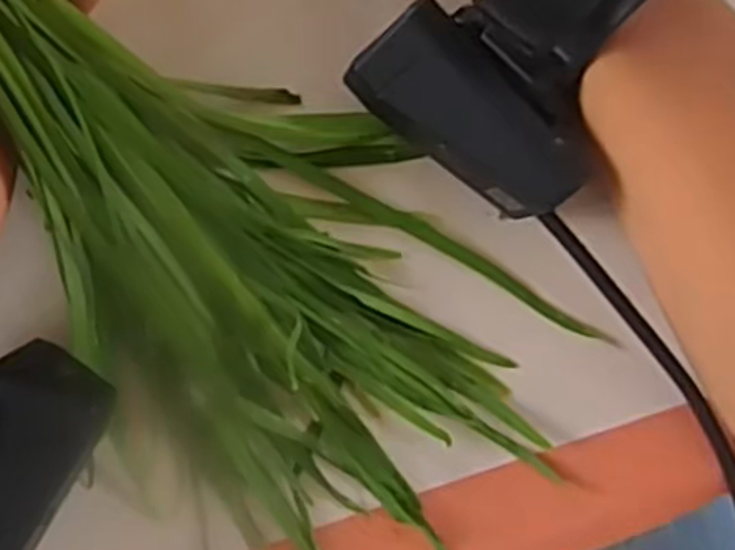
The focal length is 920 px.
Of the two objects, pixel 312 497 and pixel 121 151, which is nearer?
pixel 121 151

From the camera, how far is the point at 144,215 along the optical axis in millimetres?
248

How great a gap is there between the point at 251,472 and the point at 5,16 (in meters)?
0.146

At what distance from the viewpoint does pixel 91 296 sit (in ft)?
0.801

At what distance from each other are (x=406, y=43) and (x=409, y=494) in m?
0.132

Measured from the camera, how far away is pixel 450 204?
29.5 centimetres

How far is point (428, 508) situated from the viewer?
28.7 centimetres

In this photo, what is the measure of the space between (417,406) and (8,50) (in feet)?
0.513

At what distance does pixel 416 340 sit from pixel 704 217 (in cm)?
8.7

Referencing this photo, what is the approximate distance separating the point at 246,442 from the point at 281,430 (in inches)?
0.43

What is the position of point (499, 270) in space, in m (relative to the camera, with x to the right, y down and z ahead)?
(0.040, -0.002, 0.297)

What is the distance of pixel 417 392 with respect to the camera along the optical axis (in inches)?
11.20

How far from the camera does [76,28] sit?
0.788ft

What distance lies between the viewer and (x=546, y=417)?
0.295m

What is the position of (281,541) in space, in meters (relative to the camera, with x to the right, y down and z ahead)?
(-0.026, 0.078, 0.274)

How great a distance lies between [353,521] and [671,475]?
3.84 inches

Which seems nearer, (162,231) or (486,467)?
(162,231)

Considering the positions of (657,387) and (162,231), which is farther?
(657,387)

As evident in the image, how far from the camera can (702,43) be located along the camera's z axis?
25.8cm

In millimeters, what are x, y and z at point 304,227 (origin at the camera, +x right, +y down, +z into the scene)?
(-20, -15, 281)

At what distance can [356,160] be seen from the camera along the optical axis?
0.947 feet
